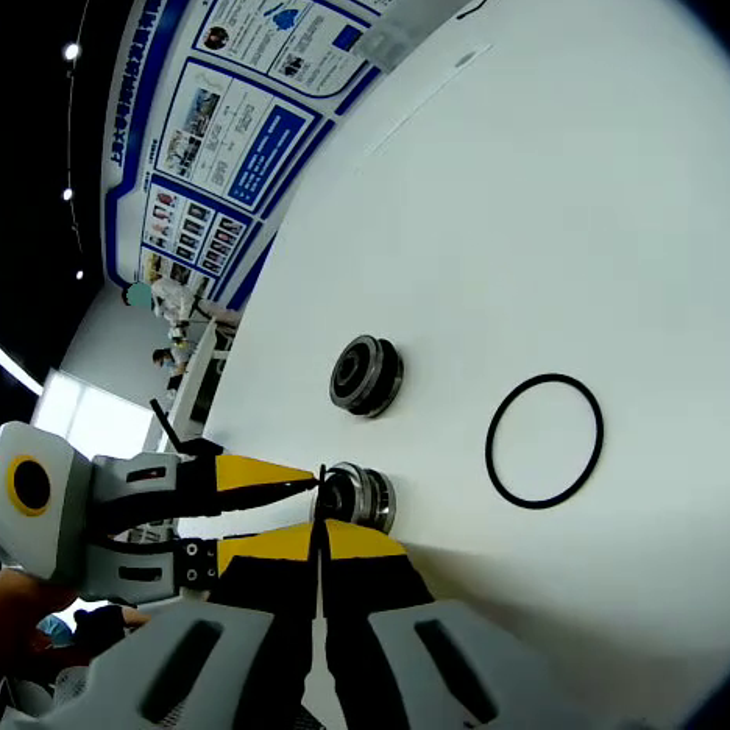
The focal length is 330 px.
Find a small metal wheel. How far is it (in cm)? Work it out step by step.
Location: (367, 378)
Edge pixels: (349, 412), (385, 341)
Apparent size = √((385 - 349)² + (412 - 341)²) = 80 px
True size ≈ 4.0 cm
Distance = focal length × true size / apparent size = 330 × 4.0 / 80 = 16.5 cm
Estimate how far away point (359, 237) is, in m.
0.304
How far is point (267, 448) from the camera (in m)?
0.293
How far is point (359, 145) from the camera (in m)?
0.506
